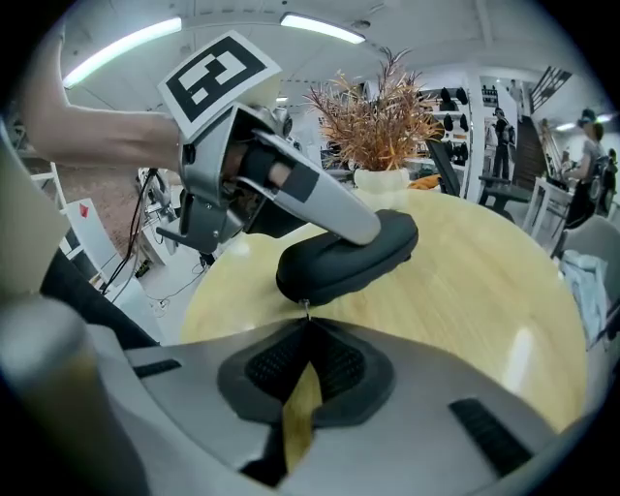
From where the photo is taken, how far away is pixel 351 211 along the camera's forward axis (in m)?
0.09

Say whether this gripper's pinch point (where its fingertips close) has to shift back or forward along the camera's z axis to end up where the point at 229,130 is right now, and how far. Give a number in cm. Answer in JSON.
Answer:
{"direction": "back", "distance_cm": 4.9}

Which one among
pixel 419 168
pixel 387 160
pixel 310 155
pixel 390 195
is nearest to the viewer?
pixel 387 160

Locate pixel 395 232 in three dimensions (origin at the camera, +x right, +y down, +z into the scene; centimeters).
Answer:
(7.4, -1.0, 11.5)

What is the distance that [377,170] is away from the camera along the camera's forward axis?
22.0 cm

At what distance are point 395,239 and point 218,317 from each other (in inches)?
7.60

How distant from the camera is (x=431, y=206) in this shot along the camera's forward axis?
9.84 inches

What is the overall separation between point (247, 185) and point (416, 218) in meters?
0.27

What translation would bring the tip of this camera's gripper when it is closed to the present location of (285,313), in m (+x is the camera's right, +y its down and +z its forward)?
(-0.017, 0.013, 0.026)

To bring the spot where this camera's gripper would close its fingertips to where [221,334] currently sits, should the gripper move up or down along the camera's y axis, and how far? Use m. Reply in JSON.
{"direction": "down", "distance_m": 0.043}

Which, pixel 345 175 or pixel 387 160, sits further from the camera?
pixel 345 175

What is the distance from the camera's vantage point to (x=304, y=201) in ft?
0.28

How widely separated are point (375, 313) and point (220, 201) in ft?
0.50

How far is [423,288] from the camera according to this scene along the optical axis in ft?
0.42

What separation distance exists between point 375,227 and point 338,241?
0.03 m

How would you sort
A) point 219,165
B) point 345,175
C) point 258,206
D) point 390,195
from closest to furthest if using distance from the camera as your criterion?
point 219,165 → point 258,206 → point 390,195 → point 345,175

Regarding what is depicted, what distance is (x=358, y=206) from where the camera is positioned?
0.292 ft

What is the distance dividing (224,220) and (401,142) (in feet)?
0.85

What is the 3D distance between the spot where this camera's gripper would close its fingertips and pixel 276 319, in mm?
37

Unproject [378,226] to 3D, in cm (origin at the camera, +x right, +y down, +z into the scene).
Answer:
(4.9, -1.3, 9.9)

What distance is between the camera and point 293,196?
0.269 feet

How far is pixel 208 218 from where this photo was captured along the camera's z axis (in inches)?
3.52

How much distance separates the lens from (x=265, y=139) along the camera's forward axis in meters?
0.07

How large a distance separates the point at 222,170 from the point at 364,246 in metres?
0.11

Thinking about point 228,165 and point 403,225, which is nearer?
point 228,165

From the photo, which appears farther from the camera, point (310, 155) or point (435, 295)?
point (310, 155)

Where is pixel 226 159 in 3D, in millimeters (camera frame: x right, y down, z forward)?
(-46, -47, 67)
